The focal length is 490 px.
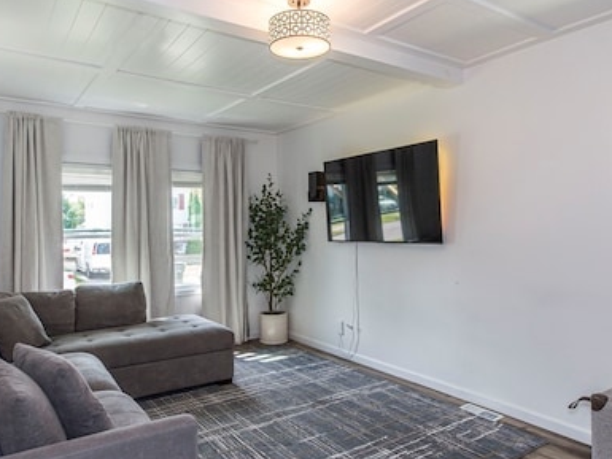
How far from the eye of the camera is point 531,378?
3276 millimetres

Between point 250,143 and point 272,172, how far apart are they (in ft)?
1.43

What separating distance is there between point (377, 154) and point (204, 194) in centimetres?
212

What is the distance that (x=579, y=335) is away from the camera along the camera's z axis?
9.86 ft

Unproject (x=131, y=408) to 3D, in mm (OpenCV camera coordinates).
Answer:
(-836, 859, 2346)

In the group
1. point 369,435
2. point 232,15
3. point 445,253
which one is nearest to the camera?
point 232,15

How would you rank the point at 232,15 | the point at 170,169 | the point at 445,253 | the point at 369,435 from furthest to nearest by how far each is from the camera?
the point at 170,169 → the point at 445,253 → the point at 369,435 → the point at 232,15

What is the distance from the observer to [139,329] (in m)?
4.11

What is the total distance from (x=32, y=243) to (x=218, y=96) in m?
2.11

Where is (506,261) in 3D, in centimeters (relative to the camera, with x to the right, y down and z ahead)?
(140, 22, 342)

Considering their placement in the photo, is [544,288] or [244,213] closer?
[544,288]

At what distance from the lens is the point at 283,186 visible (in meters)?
5.86

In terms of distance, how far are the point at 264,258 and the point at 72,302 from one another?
83.7 inches

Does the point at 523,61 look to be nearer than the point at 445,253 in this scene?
Yes

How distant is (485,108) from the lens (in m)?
3.53

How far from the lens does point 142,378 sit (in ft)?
12.3

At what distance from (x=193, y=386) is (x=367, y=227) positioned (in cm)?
201

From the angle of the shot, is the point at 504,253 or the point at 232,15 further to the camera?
the point at 504,253

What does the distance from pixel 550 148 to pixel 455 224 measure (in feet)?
2.95

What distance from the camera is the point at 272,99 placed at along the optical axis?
14.4 feet

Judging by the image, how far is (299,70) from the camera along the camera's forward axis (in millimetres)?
3574

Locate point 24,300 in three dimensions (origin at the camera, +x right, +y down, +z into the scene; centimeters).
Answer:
(-211, 54, 369)

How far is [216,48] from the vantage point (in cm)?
312
